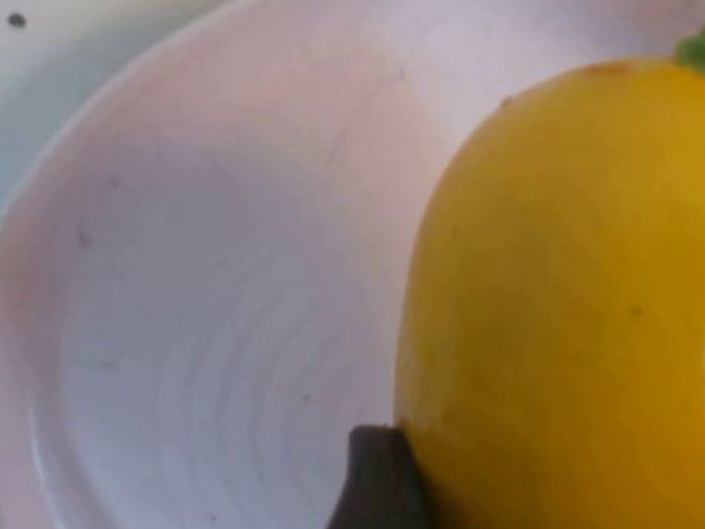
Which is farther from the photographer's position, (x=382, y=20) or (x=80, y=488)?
(x=80, y=488)

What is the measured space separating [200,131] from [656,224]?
9.4 cm

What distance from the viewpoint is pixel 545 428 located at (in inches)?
3.50

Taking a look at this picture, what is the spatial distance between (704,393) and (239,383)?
0.367 feet

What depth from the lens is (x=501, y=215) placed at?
93 mm

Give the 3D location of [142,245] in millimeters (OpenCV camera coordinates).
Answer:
(-40, -4, 168)

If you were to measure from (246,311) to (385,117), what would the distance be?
46mm

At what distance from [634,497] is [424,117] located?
3.62 inches

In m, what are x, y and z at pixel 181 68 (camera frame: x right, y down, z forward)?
(-0.028, -0.032, 0.148)

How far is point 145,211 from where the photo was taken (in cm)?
16.5

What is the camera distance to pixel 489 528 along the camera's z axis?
0.308 feet

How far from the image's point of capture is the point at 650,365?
0.085 m

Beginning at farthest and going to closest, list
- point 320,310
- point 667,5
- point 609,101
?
point 320,310, point 667,5, point 609,101

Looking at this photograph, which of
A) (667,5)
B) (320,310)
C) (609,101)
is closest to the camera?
(609,101)

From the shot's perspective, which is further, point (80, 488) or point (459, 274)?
point (80, 488)

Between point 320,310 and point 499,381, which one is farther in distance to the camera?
point 320,310

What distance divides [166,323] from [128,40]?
2.11 inches

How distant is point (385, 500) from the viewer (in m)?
0.090

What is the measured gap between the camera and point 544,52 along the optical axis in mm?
158

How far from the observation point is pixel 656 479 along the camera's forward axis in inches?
3.34

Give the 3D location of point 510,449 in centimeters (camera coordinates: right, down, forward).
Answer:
(1.6, 1.9, 9.1)

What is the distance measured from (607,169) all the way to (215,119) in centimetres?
8.6

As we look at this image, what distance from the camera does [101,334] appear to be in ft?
0.574
